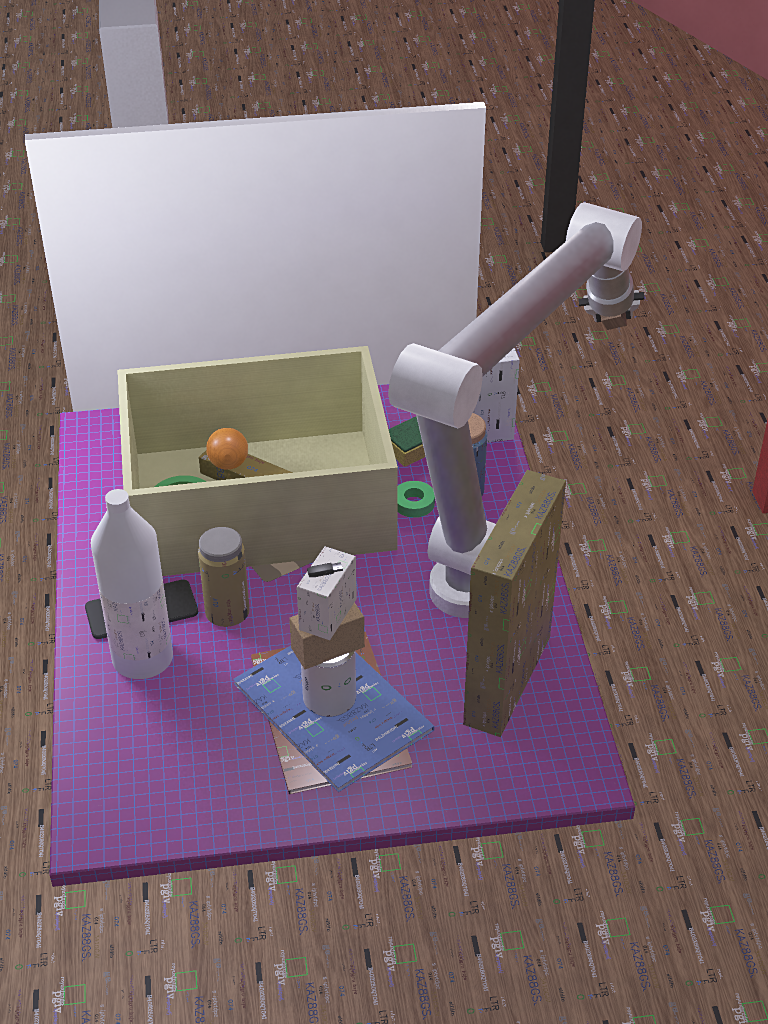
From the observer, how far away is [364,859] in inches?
119.30

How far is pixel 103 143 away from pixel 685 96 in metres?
3.101

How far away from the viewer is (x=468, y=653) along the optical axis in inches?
81.05

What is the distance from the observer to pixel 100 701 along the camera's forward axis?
219.4cm

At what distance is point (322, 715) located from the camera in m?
2.140

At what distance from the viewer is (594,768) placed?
6.907 feet

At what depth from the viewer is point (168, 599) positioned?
2327 millimetres

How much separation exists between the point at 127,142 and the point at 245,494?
2.405ft

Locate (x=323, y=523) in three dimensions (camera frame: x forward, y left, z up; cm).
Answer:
(235.2, 9.1, -1.7)

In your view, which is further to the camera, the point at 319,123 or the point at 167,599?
the point at 319,123

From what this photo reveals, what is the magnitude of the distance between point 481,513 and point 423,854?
1.088 meters

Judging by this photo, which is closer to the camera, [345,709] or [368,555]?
[345,709]

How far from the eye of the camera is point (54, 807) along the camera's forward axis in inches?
81.15

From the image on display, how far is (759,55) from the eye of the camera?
17.456 ft

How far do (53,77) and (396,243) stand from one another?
2.935 metres

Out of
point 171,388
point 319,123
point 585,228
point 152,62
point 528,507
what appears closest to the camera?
point 528,507

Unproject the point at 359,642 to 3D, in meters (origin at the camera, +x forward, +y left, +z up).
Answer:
(2.080, 0.033, -0.174)

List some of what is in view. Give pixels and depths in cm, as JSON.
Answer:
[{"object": "USB stick", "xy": [324, 569], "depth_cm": 198.7}, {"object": "book", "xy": [338, 736], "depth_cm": 212.1}]
